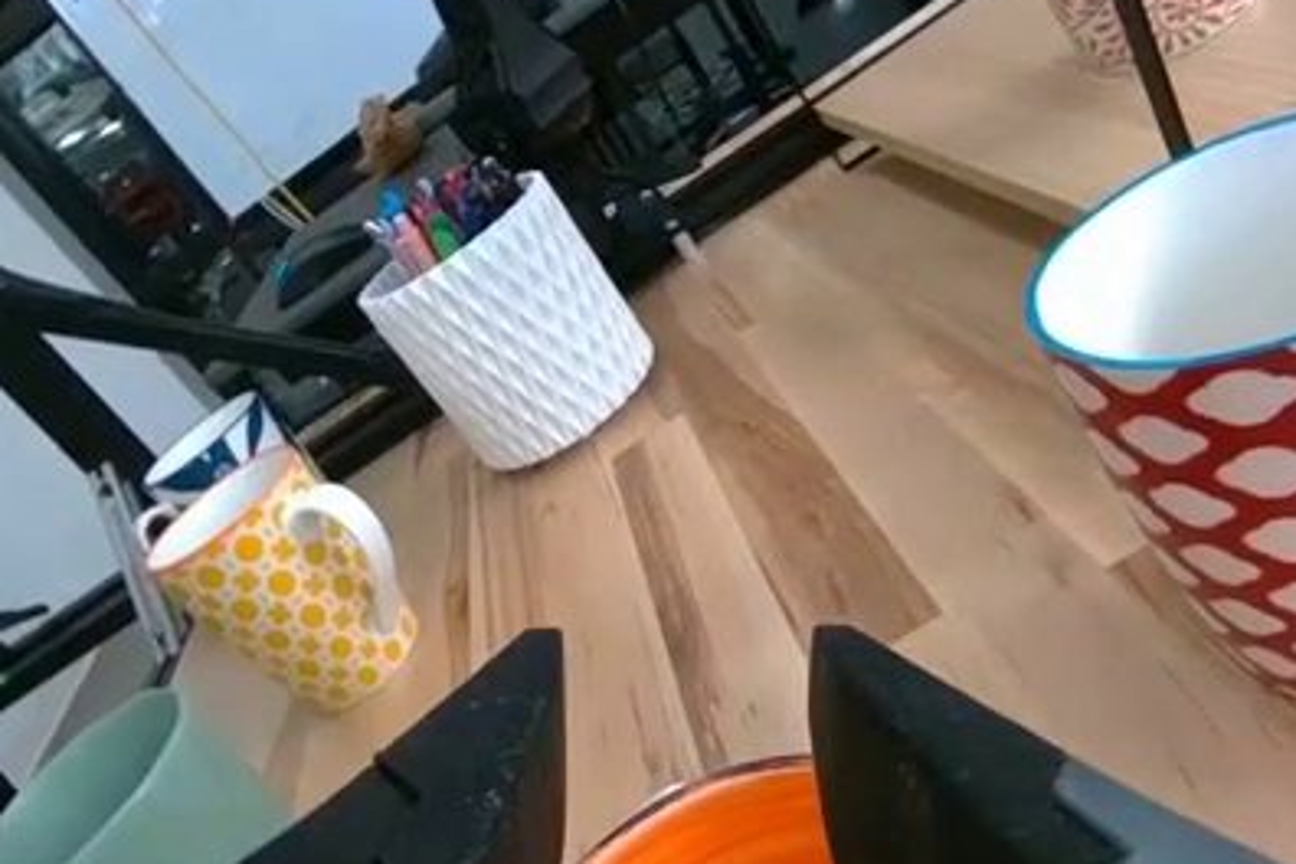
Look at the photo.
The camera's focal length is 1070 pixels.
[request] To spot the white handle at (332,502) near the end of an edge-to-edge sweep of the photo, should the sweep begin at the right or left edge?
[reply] Right
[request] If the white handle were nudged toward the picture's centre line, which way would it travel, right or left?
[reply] Right
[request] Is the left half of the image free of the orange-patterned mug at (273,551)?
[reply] No
